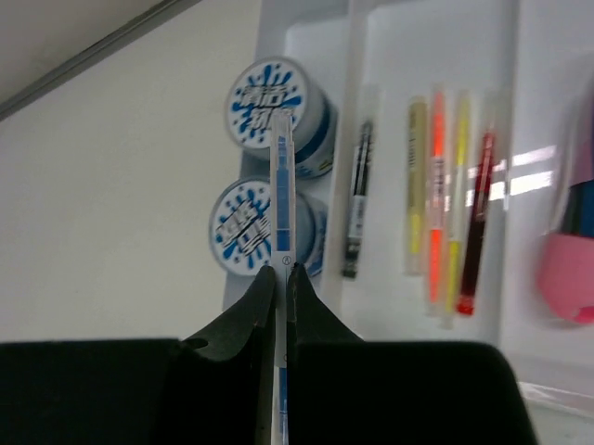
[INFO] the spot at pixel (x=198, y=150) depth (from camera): 34.9 cm
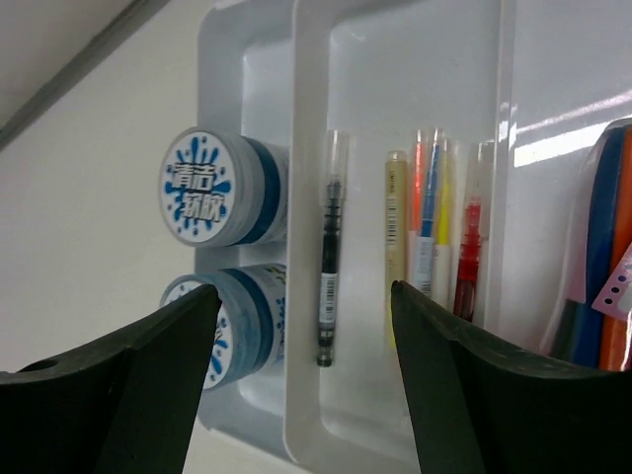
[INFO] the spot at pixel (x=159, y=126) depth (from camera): 33.6 cm
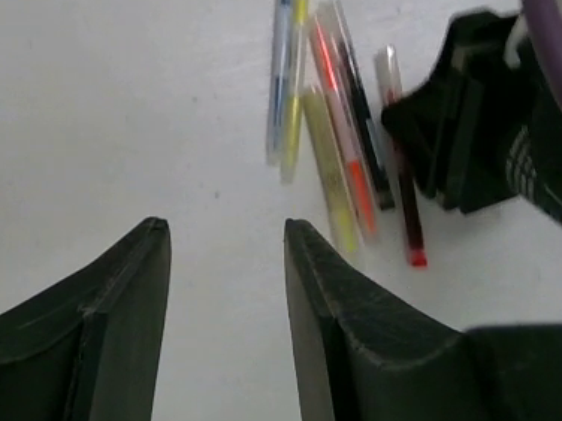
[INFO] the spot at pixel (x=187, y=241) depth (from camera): 34.8 cm
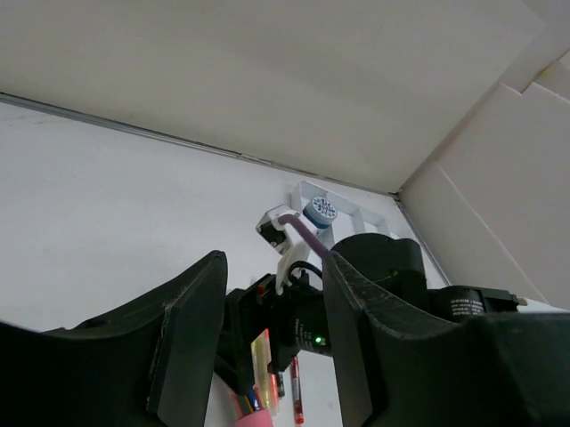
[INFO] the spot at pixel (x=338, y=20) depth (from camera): 66.2 cm
